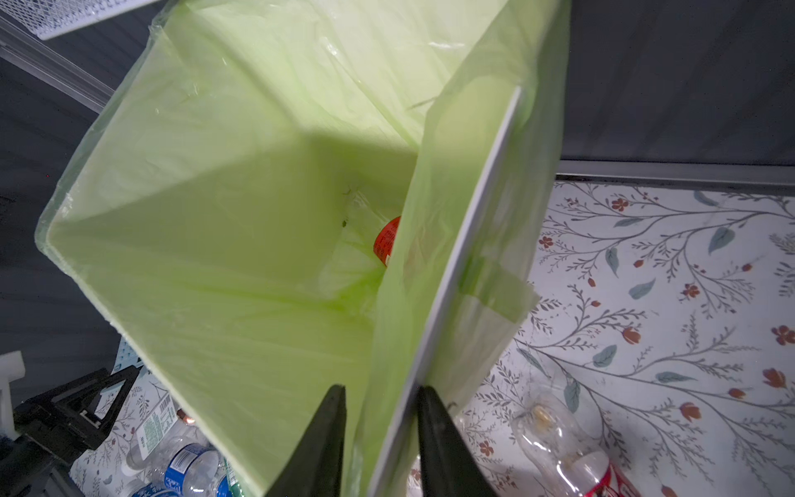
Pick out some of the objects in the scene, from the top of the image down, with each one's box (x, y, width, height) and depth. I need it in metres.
- clear plastic bottle: [511, 392, 129, 105]; 0.297 m
- clear plastic bottle: [120, 422, 67, 54]; 0.475 m
- clear plastic bottle: [151, 436, 69, 61]; 0.421 m

